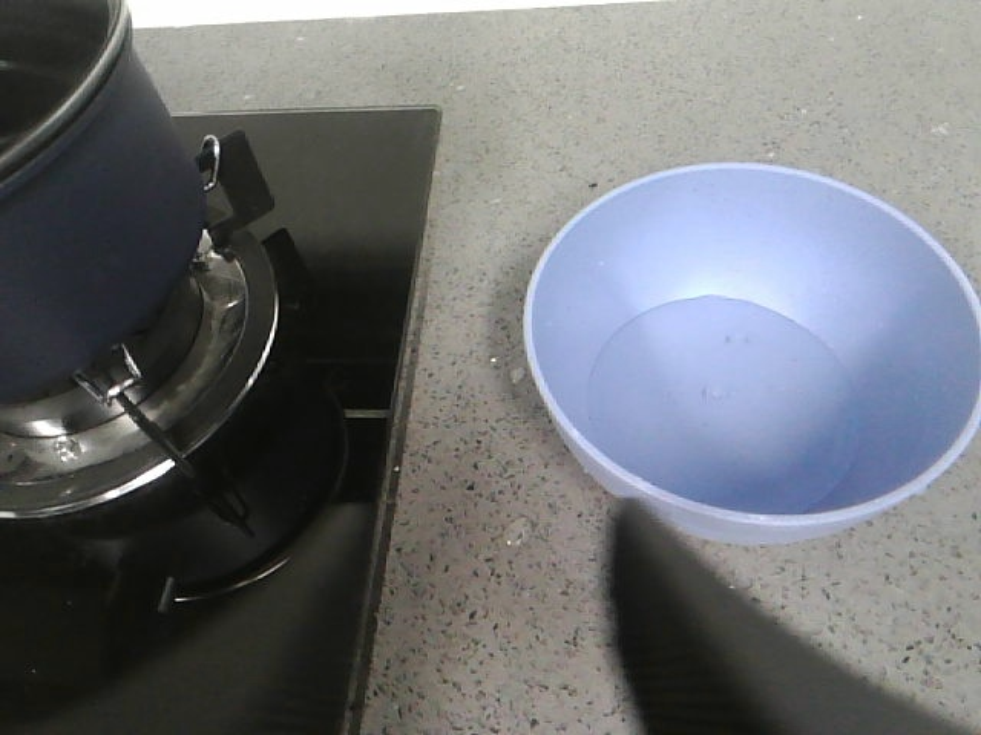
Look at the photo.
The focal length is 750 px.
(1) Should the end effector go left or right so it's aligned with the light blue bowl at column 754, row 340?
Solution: right
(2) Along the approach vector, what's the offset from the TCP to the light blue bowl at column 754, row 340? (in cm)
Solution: 20.1
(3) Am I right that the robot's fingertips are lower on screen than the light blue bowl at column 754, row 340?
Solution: yes
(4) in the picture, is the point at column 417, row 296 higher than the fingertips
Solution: yes
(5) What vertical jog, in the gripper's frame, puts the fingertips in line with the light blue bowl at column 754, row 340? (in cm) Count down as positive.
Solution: 3.7
